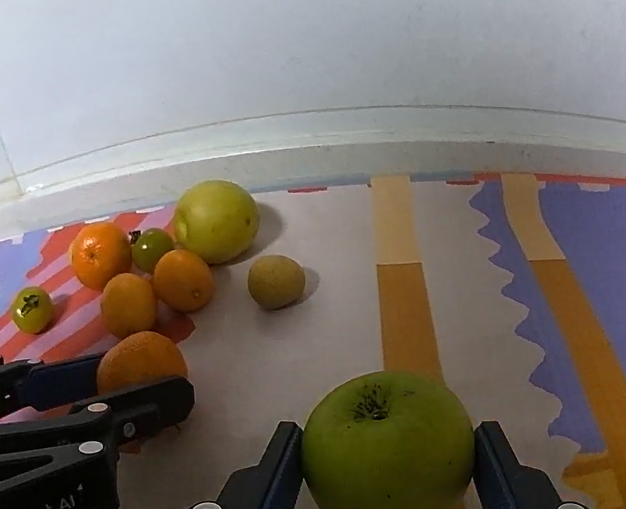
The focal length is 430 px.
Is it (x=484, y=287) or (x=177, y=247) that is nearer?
(x=484, y=287)

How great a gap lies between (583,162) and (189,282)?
0.265m

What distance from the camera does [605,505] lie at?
0.107 meters

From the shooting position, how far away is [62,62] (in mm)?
253

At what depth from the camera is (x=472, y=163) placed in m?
0.265

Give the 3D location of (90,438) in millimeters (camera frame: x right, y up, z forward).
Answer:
(-67, -49, 103)

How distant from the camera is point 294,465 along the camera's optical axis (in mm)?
97

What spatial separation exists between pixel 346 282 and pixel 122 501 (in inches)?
6.01

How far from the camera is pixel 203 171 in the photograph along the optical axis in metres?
0.288

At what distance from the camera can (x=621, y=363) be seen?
6.07 inches

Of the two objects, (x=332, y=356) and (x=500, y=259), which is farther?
(x=500, y=259)

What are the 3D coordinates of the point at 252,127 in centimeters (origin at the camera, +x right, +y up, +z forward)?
(-4.3, 8.7, 28.1)

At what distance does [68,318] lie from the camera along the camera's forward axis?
237 mm

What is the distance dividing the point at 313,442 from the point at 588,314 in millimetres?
161

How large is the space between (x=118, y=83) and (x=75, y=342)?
17.5 centimetres

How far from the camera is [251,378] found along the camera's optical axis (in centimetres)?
18.2

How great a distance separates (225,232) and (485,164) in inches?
6.75

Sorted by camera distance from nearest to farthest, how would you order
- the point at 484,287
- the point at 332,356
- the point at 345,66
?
1. the point at 332,356
2. the point at 484,287
3. the point at 345,66

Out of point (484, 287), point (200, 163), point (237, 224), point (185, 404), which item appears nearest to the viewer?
point (185, 404)

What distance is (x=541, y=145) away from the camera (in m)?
0.251

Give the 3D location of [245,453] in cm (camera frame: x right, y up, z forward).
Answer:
(-2.9, -7.6, 15.3)

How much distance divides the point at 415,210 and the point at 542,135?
10.7 cm

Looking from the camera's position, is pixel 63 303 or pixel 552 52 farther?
pixel 63 303
